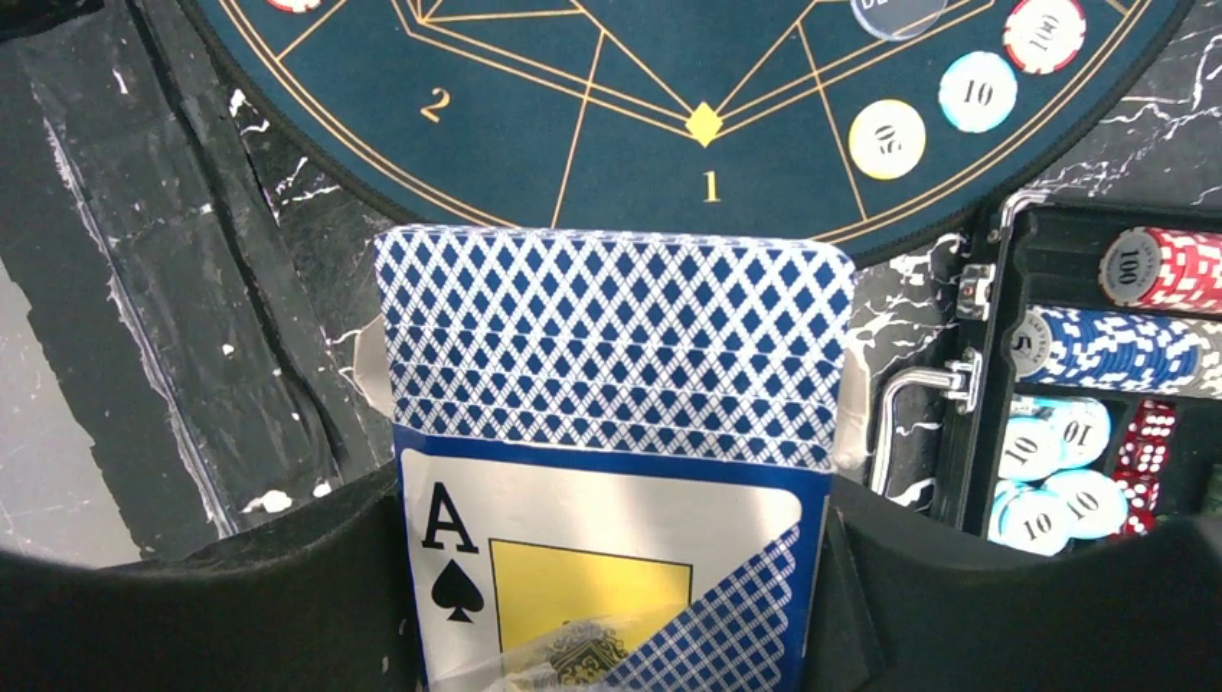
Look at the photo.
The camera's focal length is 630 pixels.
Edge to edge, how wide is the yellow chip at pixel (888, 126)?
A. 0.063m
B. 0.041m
B. 0.041m
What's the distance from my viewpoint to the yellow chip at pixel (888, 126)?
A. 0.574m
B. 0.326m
B. 0.326m
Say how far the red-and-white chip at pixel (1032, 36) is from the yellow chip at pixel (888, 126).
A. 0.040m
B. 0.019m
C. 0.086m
C. 0.086m
